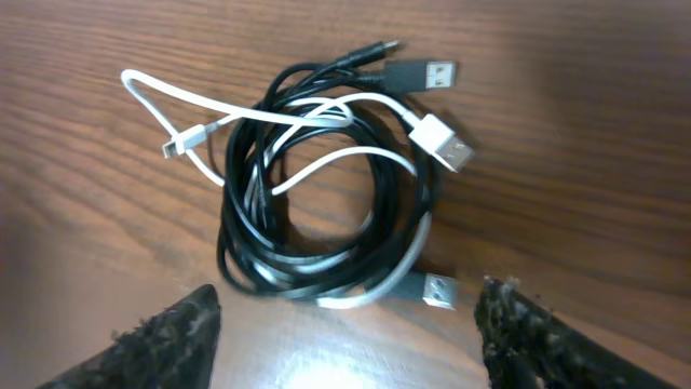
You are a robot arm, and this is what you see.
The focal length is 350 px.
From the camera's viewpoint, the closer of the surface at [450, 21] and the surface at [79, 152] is the surface at [450, 21].
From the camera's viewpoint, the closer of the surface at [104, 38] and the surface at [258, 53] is the surface at [258, 53].
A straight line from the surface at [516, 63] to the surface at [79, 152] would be 10.9 in long.
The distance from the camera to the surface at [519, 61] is 6.9 in.
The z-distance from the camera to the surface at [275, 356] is 6.9 in.
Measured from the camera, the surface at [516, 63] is 6.9 in away.
